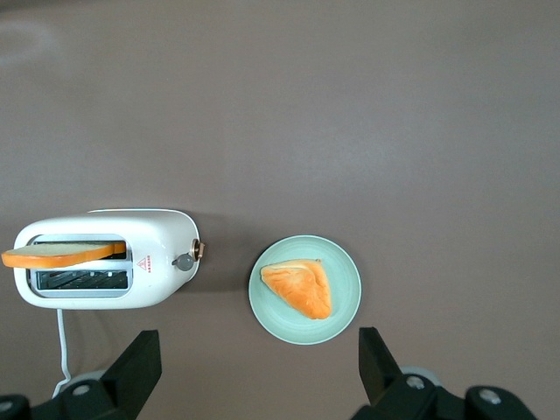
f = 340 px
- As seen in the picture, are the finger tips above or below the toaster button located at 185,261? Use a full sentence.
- The finger tips appear below the toaster button located at 185,261 in the picture.
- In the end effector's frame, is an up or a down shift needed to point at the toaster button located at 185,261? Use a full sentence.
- For pointing at the toaster button located at 185,261, the required vertical shift in the gripper frame is down.
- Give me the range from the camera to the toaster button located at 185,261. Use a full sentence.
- The toaster button located at 185,261 sits 478 mm from the camera.
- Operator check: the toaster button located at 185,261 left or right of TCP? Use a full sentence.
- The side of the gripper that the toaster button located at 185,261 is on is the left.
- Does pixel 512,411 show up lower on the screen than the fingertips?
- Yes.
